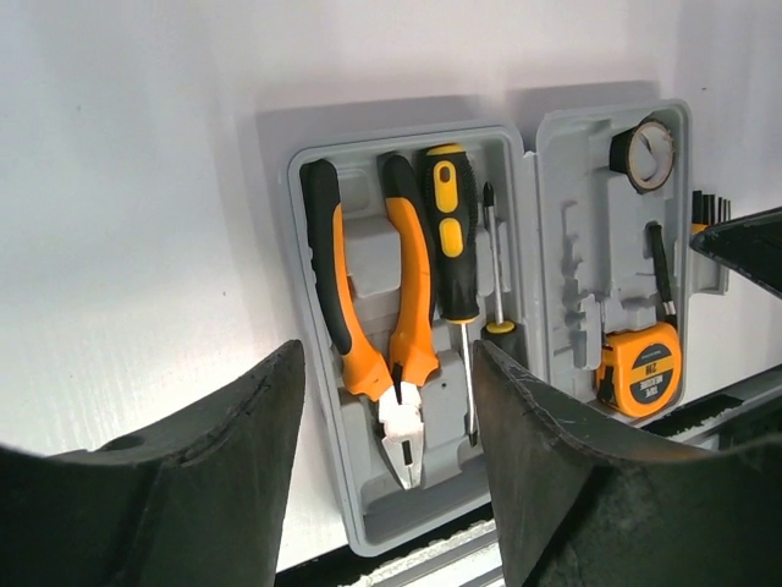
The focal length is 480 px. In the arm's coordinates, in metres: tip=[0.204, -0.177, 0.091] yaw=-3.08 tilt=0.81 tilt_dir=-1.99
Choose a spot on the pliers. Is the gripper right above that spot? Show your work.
Pliers: pixel (392, 390)
Spot straight below the gripper: (330, 316)
Gap right in the picture ≈ 0.031 m
Gap up in the picture ≈ -0.040 m
Picture right, in the arm's axes = (cos(yaw), sin(yaw)) = (cos(-3.08), sin(-3.08)) = (-0.998, -0.062)
Picture up, in the arm's axes = (-sin(yaw), cos(yaw)) = (0.062, -0.998)
Move = gap right × picture right + gap up × picture up = 0.031 × (-0.998, -0.062) + (-0.040) × (0.062, -0.998) = (-0.033, 0.038) m
New position = tip + move = (0.204, -0.177) + (-0.033, 0.038) = (0.171, -0.139) m
Length of the move = √((-0.033)² + 0.038²) = 0.050 m
Lined up (within 0.02 m)? 0.050 ≥ 0.02, so no
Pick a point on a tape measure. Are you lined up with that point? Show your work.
Tape measure: pixel (639, 373)
Spot straight below the gripper: (330, 316)
Gap right in the picture ≈ 0.199 m
Gap up in the picture ≈ -0.059 m
Picture right, in the arm's axes = (cos(yaw), sin(yaw)) = (cos(-3.08), sin(-3.08)) = (-0.998, -0.062)
Picture up, in the arm's axes = (-sin(yaw), cos(yaw)) = (0.062, -0.998)
Move = gap right × picture right + gap up × picture up = 0.199 × (-0.998, -0.062) + (-0.059) × (0.062, -0.998) = (-0.202, 0.047) m
New position = tip + move = (0.204, -0.177) + (-0.202, 0.047) = (0.002, -0.130) m
Length of the move = √((-0.202)² + 0.047²) = 0.207 m
Lined up (within 0.02 m)? 0.207 ≥ 0.02, so no
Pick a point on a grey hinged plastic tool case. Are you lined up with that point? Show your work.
Grey hinged plastic tool case: pixel (571, 217)
Spot straight below the gripper: (330, 316)
Gap right in the picture ≈ 0.150 m
Gap up in the picture ≈ 0.038 m
Picture right, in the arm's axes = (cos(yaw), sin(yaw)) = (cos(-3.08), sin(-3.08)) = (-0.998, -0.062)
Picture up, in the arm's axes = (-sin(yaw), cos(yaw)) = (0.062, -0.998)
Move = gap right × picture right + gap up × picture up = 0.150 × (-0.998, -0.062) + 0.038 × (0.062, -0.998) = (-0.147, -0.047) m
New position = tip + move = (0.204, -0.177) + (-0.147, -0.047) = (0.057, -0.224) m
Length of the move = √((-0.147)² + (-0.047)²) = 0.154 m
Lined up (within 0.02 m)? 0.154 ≥ 0.02, so no
